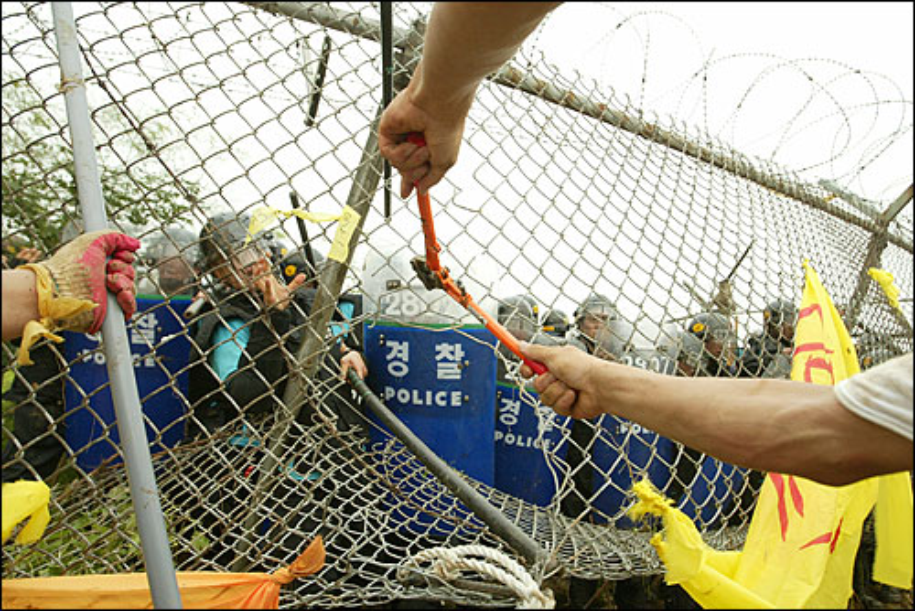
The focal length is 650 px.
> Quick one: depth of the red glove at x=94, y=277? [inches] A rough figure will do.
about 36 in
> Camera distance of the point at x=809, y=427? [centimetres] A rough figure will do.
about 85 cm
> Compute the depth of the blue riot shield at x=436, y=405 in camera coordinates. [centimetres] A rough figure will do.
about 246 cm
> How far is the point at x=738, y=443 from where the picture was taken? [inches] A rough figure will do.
about 36 in
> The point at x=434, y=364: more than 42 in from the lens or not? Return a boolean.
true
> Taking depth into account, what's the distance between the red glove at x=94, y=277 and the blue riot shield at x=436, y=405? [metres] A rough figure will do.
about 1.66 m
